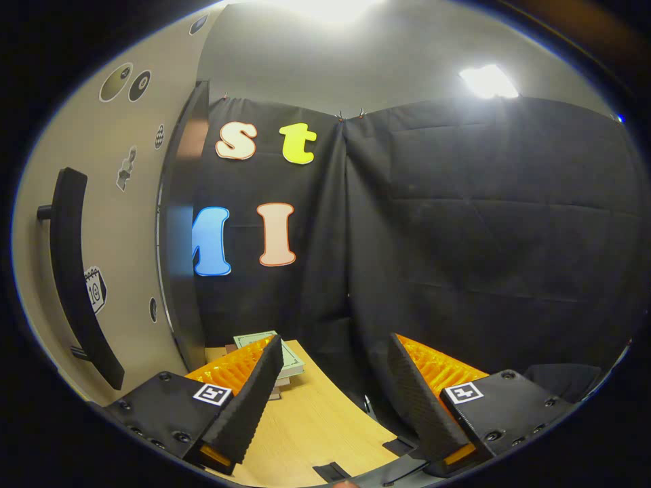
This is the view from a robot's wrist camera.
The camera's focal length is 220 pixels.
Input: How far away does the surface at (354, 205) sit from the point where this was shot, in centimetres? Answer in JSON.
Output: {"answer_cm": 90.0}
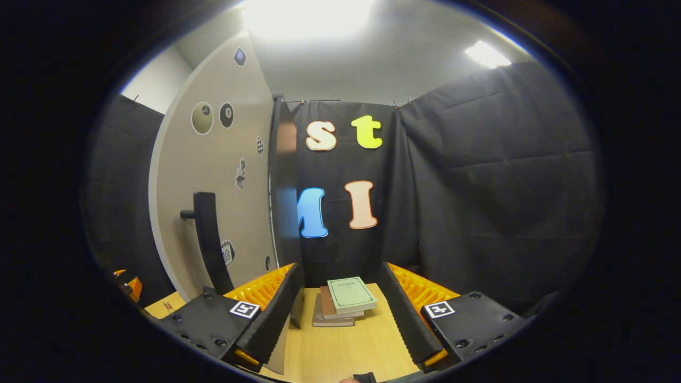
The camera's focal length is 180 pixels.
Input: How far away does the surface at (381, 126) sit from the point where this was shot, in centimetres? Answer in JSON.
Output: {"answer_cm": 96.0}
